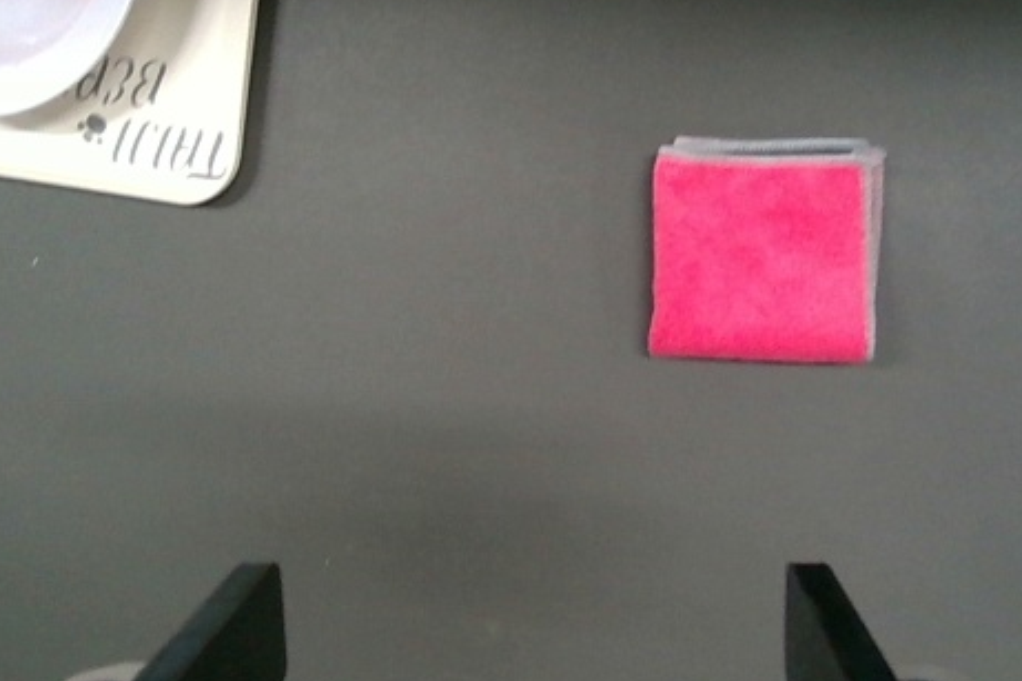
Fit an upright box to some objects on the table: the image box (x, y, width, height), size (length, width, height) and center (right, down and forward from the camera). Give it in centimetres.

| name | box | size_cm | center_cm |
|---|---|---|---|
| pink cloth | [647, 140, 238, 224] | [11.9, 11.8, 1.9] | [13.9, -4.8, 46.2] |

